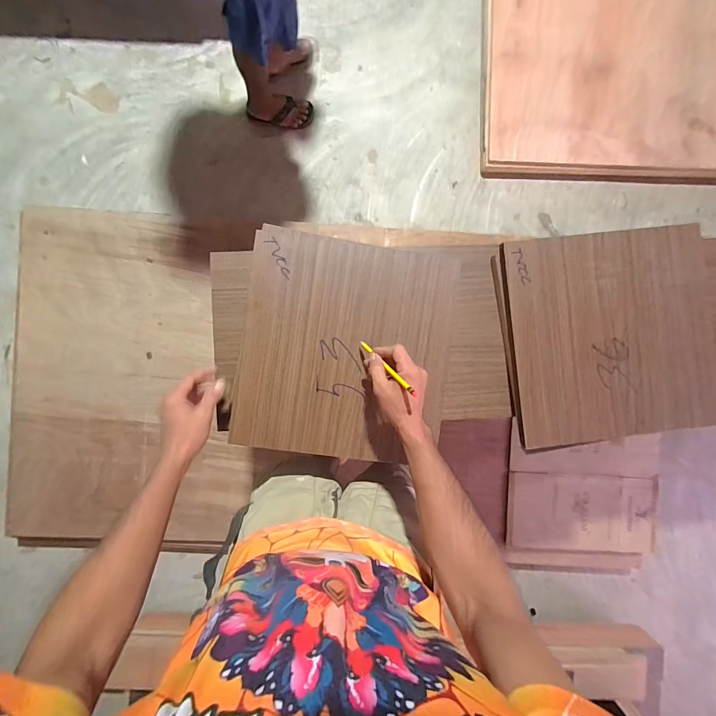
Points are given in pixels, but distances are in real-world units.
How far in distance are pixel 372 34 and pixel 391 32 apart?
0.263ft

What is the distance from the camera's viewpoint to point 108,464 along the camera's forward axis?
1.337 metres

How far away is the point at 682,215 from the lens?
4.946 ft

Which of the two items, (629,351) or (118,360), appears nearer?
(629,351)

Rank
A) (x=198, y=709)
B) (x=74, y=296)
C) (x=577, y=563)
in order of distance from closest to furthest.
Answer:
(x=198, y=709) → (x=74, y=296) → (x=577, y=563)

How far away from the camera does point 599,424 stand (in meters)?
0.676

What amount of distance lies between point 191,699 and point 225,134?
1.751 metres

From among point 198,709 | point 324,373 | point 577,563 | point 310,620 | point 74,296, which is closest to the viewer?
point 198,709

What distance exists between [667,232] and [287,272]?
2.347 feet

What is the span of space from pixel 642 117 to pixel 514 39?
605mm

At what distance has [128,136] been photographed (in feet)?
4.708

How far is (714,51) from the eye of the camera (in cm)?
138.2

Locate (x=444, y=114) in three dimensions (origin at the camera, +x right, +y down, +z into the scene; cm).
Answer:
(35.8, -100.8, 147.9)

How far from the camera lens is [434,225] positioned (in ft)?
5.012

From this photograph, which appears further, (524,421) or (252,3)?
(252,3)

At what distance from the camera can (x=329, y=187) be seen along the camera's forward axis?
149.1 centimetres

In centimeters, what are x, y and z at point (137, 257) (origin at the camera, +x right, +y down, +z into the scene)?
(-82.1, -37.5, 133.2)

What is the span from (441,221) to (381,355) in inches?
45.65

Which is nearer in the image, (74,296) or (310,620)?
(310,620)

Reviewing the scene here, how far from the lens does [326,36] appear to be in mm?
1455

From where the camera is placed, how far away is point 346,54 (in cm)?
147.3

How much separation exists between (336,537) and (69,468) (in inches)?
53.27

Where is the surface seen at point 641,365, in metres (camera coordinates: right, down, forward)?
(0.538, 0.015, 0.679)
